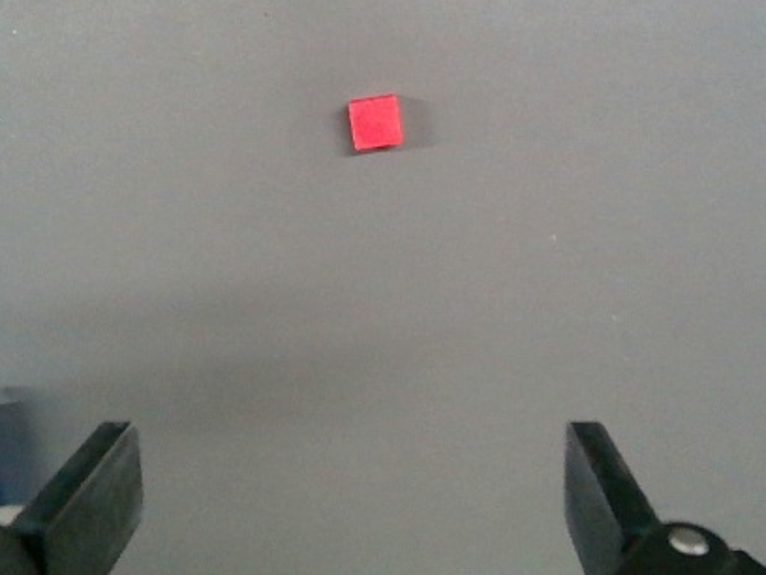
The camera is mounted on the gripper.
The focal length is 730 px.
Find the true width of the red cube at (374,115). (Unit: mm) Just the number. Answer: 37
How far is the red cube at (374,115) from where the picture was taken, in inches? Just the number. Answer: 21.5
